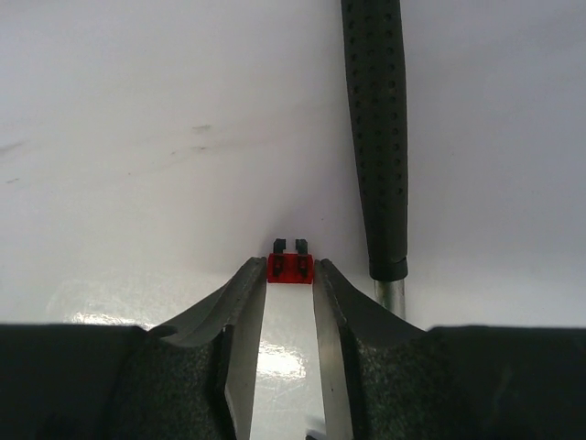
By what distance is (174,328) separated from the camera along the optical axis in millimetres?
75

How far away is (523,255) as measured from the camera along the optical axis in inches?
5.91

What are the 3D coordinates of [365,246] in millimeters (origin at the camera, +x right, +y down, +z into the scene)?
(29, 10, 148)

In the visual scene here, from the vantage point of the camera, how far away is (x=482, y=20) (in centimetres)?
12.9

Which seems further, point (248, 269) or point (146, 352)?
point (248, 269)

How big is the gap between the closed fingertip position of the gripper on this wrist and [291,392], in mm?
63

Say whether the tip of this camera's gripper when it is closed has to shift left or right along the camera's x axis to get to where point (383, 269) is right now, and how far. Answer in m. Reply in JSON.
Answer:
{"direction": "right", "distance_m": 0.039}

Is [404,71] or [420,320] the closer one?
[404,71]

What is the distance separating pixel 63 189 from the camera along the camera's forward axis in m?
0.142

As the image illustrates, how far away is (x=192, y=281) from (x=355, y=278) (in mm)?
69

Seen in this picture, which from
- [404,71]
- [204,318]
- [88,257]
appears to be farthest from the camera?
[88,257]

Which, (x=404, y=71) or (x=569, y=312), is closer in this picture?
(x=404, y=71)

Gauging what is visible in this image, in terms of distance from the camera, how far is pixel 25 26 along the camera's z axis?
12.8cm

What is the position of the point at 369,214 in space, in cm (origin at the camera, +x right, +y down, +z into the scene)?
(2.7, -0.3, 13.2)

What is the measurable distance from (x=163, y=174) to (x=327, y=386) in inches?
3.85

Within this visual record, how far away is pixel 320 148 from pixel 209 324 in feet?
0.275

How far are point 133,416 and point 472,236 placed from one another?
0.474 ft

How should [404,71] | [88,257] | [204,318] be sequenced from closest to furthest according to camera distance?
[204,318]
[404,71]
[88,257]

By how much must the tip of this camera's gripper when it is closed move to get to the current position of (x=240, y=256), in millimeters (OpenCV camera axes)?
(-17, -4, 0)

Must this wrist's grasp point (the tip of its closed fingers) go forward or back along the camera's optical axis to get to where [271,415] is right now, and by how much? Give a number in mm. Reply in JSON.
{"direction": "forward", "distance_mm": 19}

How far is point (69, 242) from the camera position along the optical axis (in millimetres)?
147

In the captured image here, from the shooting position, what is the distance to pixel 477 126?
0.451 feet

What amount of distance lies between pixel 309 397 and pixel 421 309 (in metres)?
0.065

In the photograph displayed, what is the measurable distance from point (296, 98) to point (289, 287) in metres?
0.076

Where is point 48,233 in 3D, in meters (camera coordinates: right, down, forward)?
(-0.101, 0.004, 0.146)

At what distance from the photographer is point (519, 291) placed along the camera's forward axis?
0.154 meters

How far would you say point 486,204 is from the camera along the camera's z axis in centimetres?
14.5
